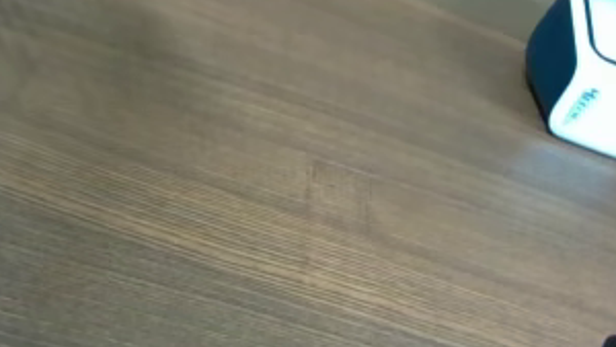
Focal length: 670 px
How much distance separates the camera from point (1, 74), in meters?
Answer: approximately 0.337 m
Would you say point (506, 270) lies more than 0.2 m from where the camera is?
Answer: yes
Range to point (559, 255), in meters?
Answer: approximately 0.429 m
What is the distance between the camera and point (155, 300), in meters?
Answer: approximately 0.282 m
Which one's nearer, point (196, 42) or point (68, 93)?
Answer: point (68, 93)
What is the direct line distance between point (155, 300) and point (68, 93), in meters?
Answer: approximately 0.135 m
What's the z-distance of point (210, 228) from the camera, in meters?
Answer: approximately 0.324 m
